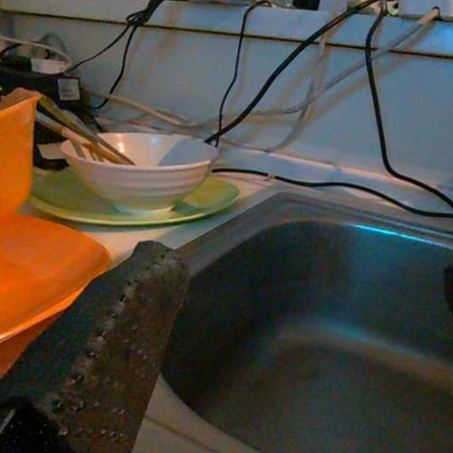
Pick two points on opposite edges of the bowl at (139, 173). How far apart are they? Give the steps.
Physical size ~ 12.3 cm
Endpoints: (76, 173), (208, 173)
Size in the image = 208 - 76 = 132 px
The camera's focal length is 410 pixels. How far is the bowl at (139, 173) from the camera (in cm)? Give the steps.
Depth = focal length * physical size / size in the image = 410 * 12.3 / 132 = 38.2 cm
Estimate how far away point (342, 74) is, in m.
0.512
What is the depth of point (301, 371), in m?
0.483
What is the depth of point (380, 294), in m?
0.503
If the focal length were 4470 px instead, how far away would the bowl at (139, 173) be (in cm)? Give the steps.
Depth = focal length * physical size / size in the image = 4470 * 12.3 / 132 = 416.5 cm
